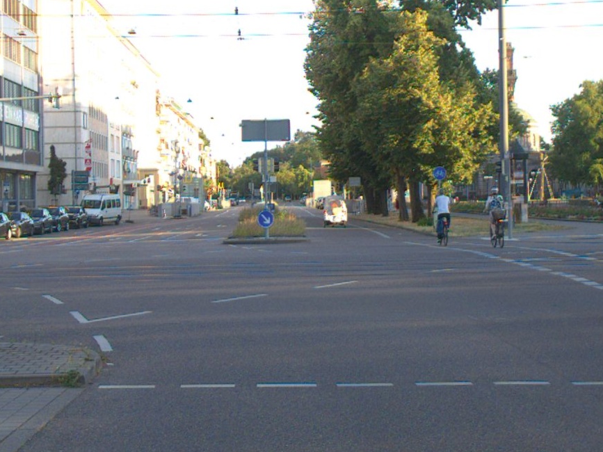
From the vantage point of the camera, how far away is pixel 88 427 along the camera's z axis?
26.3 feet

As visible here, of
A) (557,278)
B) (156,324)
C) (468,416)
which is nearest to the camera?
(468,416)

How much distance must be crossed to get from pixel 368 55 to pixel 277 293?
5178cm

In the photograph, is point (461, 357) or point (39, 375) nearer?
point (39, 375)

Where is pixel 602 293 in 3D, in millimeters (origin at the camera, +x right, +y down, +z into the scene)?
(4801, 1030, 17945)

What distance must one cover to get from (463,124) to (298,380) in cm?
5162

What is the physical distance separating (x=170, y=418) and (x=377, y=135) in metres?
57.1

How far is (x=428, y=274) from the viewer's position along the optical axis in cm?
2220

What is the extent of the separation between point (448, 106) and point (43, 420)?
165ft

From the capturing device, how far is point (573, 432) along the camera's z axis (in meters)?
7.76

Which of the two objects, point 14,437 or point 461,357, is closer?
point 14,437

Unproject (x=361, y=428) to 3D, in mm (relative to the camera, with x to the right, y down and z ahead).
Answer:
(425, 1361, 7971)

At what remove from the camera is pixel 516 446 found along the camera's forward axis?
24.4ft

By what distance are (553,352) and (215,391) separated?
13.5ft

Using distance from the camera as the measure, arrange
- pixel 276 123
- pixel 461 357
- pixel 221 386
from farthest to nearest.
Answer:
pixel 276 123 → pixel 461 357 → pixel 221 386

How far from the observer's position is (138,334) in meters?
13.4

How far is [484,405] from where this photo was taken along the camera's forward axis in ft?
29.6

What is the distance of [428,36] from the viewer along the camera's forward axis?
59218 millimetres

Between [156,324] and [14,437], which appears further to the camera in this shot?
[156,324]

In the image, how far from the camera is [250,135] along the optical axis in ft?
152

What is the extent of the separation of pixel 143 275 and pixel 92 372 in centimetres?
1424

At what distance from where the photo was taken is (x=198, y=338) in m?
13.1

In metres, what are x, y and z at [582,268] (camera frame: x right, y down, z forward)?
(5.64, 0.82, 22.60)
